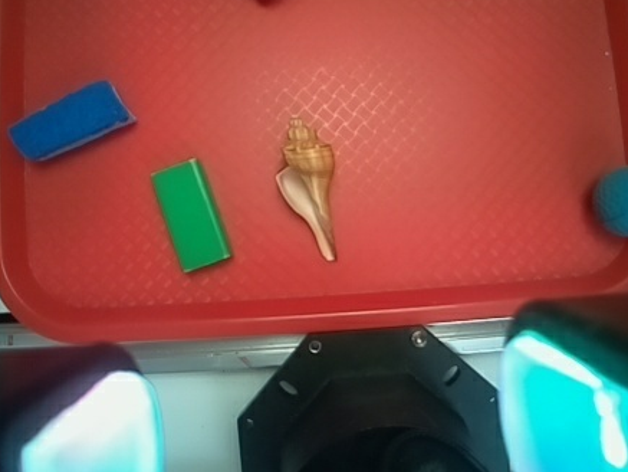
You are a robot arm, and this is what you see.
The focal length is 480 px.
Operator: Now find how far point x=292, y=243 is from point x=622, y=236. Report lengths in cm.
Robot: about 20.3 centimeters
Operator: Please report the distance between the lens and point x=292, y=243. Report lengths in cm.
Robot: about 28.7 centimeters
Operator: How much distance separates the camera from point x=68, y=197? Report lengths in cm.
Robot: about 29.1 centimeters
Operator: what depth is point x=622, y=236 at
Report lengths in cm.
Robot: about 27.7 centimeters
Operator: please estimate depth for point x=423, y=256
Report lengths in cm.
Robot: about 28.5 centimeters
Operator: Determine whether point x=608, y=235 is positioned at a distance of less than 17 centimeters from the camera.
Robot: nope
